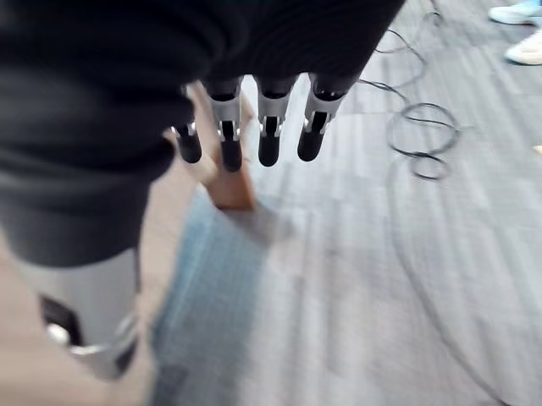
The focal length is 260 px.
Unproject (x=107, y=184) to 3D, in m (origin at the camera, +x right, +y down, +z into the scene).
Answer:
(-0.046, -0.010, 0.077)

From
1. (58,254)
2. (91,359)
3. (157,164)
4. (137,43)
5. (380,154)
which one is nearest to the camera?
(137,43)

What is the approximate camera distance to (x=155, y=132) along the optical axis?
0.068m

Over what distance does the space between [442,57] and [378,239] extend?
0.828 metres

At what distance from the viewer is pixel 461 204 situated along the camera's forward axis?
74.2 cm

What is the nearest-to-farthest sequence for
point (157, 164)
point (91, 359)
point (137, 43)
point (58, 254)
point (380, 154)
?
point (137, 43), point (157, 164), point (58, 254), point (91, 359), point (380, 154)

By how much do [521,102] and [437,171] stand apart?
0.453m

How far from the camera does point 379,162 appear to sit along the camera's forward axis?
2.843 ft

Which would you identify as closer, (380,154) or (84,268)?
(84,268)

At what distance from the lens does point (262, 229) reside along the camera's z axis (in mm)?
807

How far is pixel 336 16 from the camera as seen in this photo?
0.223 ft

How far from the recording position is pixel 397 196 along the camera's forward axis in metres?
0.793

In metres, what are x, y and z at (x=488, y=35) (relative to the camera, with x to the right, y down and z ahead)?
(0.896, -0.740, 1.018)

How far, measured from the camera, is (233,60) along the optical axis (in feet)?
0.253

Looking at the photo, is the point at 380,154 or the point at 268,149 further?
the point at 380,154

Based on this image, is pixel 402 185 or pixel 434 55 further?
pixel 434 55

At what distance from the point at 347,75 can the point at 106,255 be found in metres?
0.115

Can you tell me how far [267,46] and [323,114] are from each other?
6.7 cm

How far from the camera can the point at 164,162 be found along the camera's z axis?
0.254 ft

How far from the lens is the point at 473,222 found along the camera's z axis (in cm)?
70.4

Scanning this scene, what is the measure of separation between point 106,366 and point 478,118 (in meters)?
1.196

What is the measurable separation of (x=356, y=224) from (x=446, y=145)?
0.438 metres

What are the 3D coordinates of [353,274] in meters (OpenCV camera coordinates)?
(0.232, 0.141, 0.677)
